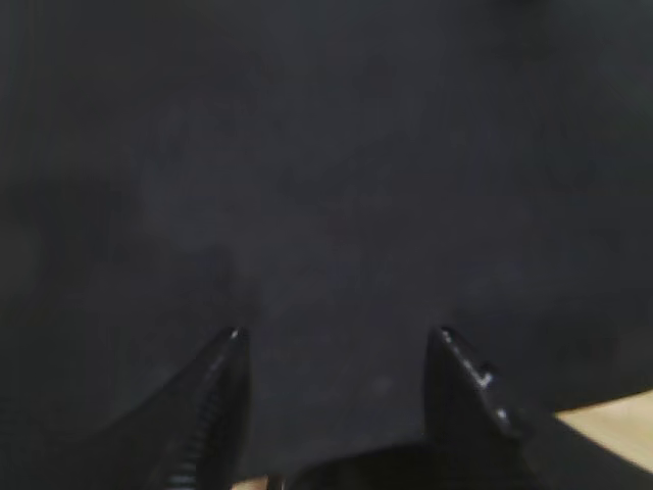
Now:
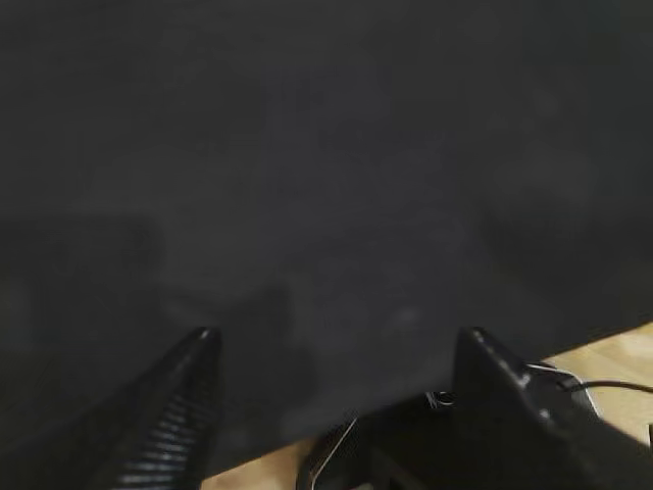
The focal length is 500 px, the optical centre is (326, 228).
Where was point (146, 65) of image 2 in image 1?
[206, 156]
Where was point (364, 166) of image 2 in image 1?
[364, 258]
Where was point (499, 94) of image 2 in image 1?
[477, 212]
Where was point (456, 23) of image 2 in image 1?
[452, 150]
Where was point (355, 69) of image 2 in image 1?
[367, 179]
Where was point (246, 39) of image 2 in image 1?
[286, 143]
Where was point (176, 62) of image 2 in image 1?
[229, 156]
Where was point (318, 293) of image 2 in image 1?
[315, 356]
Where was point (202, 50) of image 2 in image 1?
[251, 149]
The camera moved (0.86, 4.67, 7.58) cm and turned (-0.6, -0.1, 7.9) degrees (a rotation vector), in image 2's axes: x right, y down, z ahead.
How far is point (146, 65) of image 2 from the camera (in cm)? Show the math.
Match in image 1: (206, 156)
Lens distortion: small
Without the rotation = (206, 156) rotated by (0.6, 0.1, -7.9) degrees = (198, 168)
Shift in y = 168 - 65 = 103 px
Pixels from centre = 168 - 228 = -60 px
Depth = (focal length × move down - pixels from centre × move ahead) / shift = (500 × 4.67 - (-60) × 7.58) / 103 = (2335 - (-454.8)) / 103 = 2789.8 / 103 = 27.1 cm
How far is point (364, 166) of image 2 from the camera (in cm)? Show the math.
Match in image 1: (364, 258)
Lens distortion: small
Without the rotation = (364, 258) rotated by (0.6, 0.1, -7.9) degrees = (368, 247)
Shift in y = 247 - 166 = 81 px
Pixels from centre = 247 - 228 = 19 px
Depth = (focal length × move down - pixels from centre × move ahead) / shift = (500 × 4.67 - 19 × 7.58) / 81 = (2335 - 144.02) / 81 = 2190.98 / 81 = 27.0 cm
